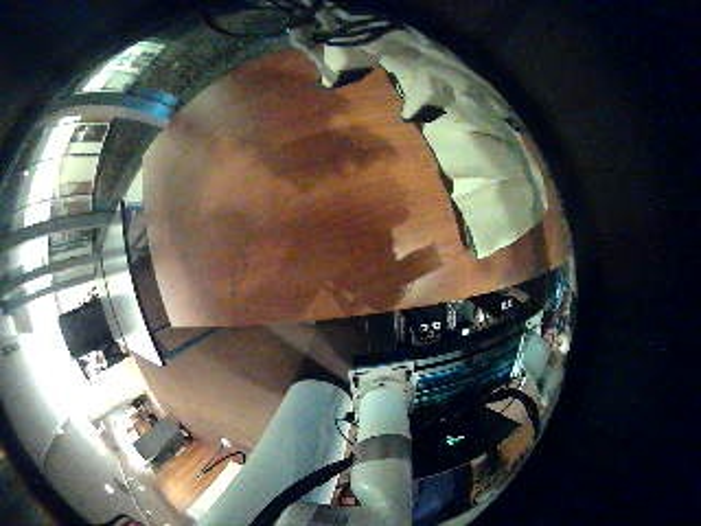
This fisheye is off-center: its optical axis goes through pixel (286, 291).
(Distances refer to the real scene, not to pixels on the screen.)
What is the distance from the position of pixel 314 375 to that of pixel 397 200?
1.241m

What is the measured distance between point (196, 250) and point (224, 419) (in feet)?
8.790

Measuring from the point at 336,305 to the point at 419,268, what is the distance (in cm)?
12.5

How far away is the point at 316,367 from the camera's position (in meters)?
1.120

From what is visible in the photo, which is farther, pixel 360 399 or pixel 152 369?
pixel 152 369

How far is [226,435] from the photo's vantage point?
215.6cm

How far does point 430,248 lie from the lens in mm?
161

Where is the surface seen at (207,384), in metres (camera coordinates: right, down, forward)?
(-1.009, 1.205, 1.818)

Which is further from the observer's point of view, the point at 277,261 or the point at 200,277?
the point at 200,277

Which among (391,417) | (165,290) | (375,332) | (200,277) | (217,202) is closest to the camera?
(391,417)

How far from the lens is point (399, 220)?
169mm

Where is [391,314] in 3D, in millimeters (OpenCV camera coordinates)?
(578, 126, 797)

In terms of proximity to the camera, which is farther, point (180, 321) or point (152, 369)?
point (152, 369)

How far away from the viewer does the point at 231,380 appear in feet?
5.131

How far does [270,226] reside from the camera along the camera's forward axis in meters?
0.240

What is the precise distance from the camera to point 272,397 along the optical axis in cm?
140.0

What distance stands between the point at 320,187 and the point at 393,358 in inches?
12.92

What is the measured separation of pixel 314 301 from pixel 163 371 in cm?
354.7

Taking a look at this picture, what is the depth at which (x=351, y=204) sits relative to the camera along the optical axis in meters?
0.189

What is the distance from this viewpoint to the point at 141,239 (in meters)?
1.427

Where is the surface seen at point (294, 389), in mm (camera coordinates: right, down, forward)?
(66, 683, 1043)

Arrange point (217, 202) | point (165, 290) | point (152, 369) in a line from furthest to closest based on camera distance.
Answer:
point (152, 369), point (165, 290), point (217, 202)

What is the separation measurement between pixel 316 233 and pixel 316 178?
7.8cm
